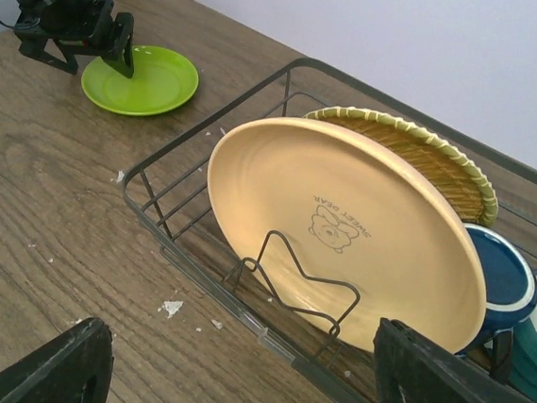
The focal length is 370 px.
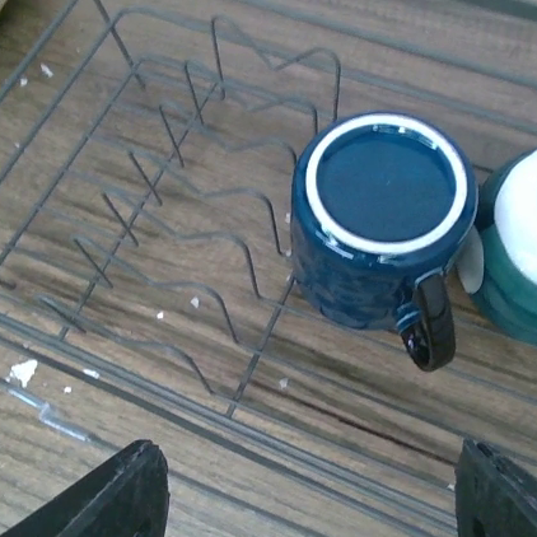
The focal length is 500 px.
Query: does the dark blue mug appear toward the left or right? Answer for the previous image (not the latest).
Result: Right
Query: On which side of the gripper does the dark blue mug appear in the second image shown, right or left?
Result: Right
